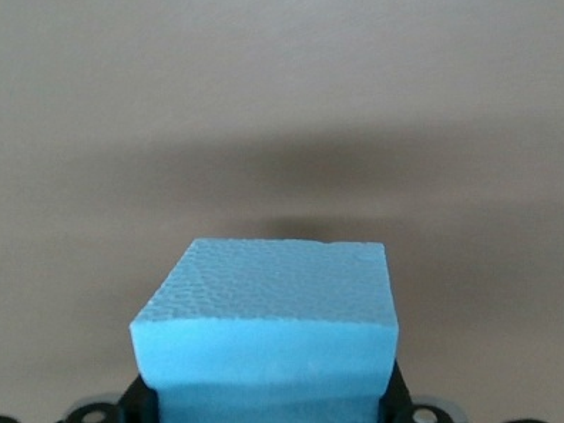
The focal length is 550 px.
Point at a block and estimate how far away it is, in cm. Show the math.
Location: (264, 342)
Opposite edges: (138, 366), (392, 366)
Span in pixels = 392 - 138 = 254 px
Actual span ≈ 5.8 cm
Distance = focal length · actual span / span in pixels = 550 · 5.8 / 254 = 12.6 cm
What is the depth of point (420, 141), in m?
0.235
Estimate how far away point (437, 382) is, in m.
0.260
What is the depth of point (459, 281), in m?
0.249
